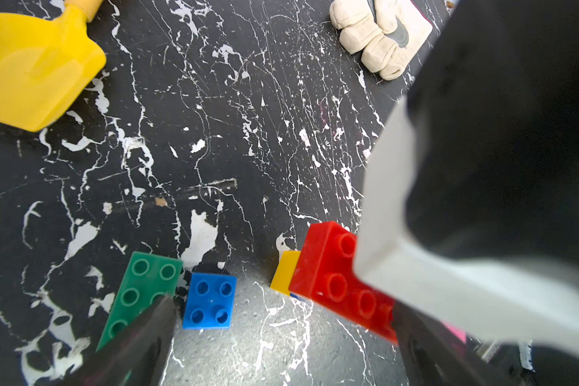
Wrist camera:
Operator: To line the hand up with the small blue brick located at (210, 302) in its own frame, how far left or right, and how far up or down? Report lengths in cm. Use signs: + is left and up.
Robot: (5.1, -5.2)
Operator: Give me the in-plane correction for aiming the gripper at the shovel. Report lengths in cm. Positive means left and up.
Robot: (17.5, 8.7)
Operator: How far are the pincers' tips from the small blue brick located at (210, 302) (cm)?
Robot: 8.3
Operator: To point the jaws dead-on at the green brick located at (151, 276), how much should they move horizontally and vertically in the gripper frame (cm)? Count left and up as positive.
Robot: (8.5, -2.8)
